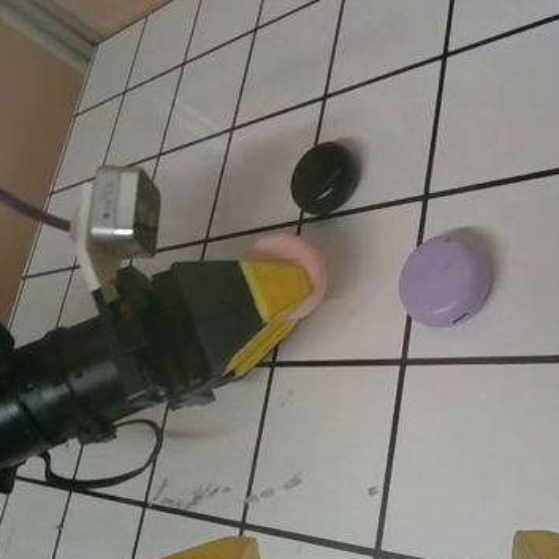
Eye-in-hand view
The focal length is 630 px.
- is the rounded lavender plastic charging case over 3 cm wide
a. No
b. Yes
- b. Yes
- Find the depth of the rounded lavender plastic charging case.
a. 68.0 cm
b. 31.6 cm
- b. 31.6 cm
